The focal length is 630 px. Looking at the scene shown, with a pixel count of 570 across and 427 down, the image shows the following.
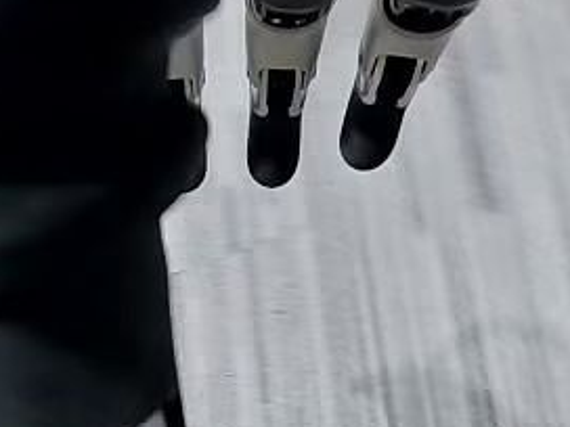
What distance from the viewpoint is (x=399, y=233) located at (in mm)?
690

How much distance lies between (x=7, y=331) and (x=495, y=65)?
26.77 inches

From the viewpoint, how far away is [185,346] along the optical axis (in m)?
0.841

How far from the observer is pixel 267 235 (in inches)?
31.39

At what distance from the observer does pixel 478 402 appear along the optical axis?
0.599 meters

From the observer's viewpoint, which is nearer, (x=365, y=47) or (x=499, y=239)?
(x=365, y=47)

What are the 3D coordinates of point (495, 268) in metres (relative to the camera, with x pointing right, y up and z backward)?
(0.200, -0.056, -0.621)

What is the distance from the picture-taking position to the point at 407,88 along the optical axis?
6.34 inches

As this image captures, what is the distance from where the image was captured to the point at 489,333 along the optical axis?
0.610 metres

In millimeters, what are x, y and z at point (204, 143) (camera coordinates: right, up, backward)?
(-10, 8, -76)

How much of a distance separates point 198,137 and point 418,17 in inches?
2.64

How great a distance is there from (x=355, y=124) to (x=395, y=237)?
0.521m

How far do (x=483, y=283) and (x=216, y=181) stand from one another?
1.289 feet

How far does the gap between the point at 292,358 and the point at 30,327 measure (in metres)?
0.699

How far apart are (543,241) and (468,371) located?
14.0cm

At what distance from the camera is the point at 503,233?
0.626 metres

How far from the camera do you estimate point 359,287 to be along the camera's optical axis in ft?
2.306

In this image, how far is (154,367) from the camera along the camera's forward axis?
66mm

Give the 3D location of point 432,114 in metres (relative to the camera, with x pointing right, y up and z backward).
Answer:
(0.155, 0.103, -0.702)
